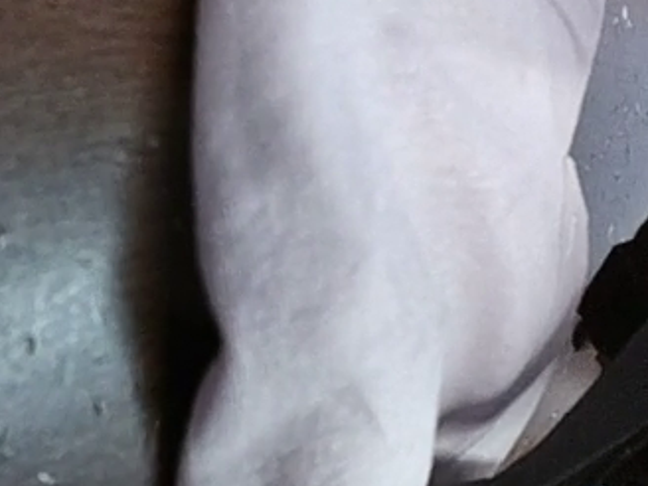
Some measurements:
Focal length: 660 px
How much distance separates the camera from the point at x=332, y=396? Round it. -> Approximately 0.08 m.
How much distance separates the camera from the point at x=319, y=111? Round it. -> Approximately 0.07 m.
How much distance separates the camera from the point at x=206, y=338? Round it. -> Approximately 0.08 m.
How much distance separates the camera from the point at x=569, y=439? Round it. -> Approximately 0.10 m.
